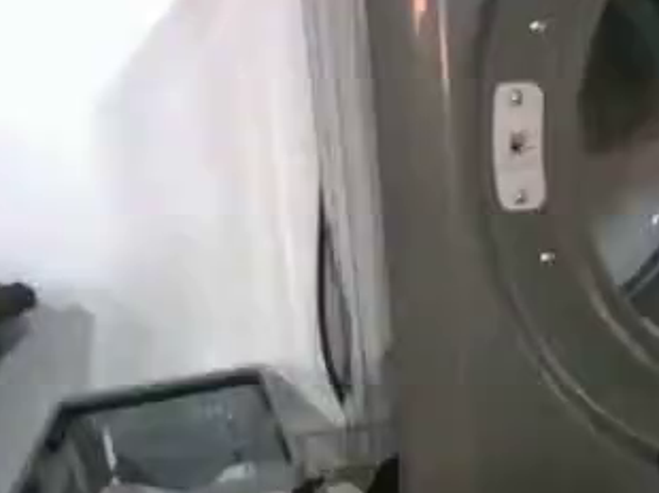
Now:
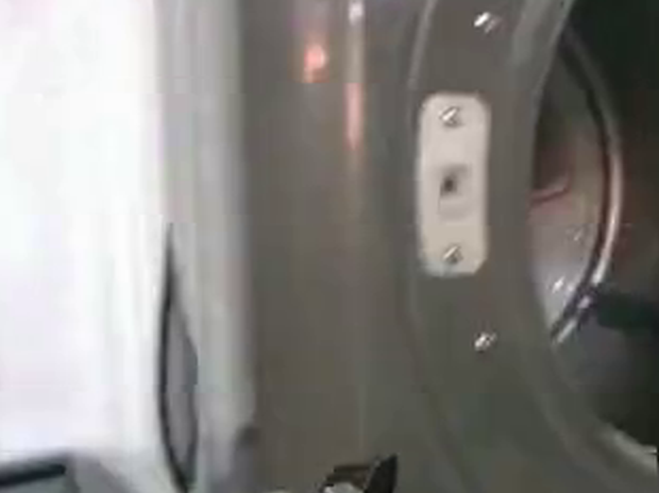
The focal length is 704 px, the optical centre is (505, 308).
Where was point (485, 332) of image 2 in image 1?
[546, 251]
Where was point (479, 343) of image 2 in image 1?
[543, 258]
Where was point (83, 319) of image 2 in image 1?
[261, 262]
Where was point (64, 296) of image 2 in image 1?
[246, 243]
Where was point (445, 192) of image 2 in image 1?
[513, 152]
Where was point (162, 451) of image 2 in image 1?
[324, 368]
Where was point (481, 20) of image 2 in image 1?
[534, 25]
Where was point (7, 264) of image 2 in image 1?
[204, 220]
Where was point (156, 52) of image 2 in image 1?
[304, 39]
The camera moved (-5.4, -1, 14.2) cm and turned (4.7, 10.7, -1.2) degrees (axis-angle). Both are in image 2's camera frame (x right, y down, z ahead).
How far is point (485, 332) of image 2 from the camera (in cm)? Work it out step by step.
Match in image 1: (546, 251)
Lens distortion: small
Corrected for the turn = (546, 251) rotated by (-4.7, -10.7, 1.2) degrees = (415, 308)
Shift in x = 415 - 485 = -70 px
Pixels from centre = 415 - 505 = -90 px
Depth = (focal length × move right - pixels from centre × move ahead) / shift = (704 × (-5.4) - (-90) × 14.2) / (-70) = (-3801.6 - (-1278)) / (-70) = -2523.6 / (-70) = 36.1 cm
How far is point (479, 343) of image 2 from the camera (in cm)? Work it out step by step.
Match in image 1: (543, 258)
Lens distortion: small
Corrected for the turn = (543, 258) rotated by (-4.7, -10.7, 1.2) degrees = (411, 315)
Shift in x = 411 - 479 = -68 px
Pixels from centre = 411 - 505 = -94 px
Depth = (focal length × move right - pixels from centre × move ahead) / shift = (704 × (-5.4) - (-94) × 14.2) / (-68) = (-3801.6 - (-1334.8)) / (-68) = -2466.8 / (-68) = 36.3 cm
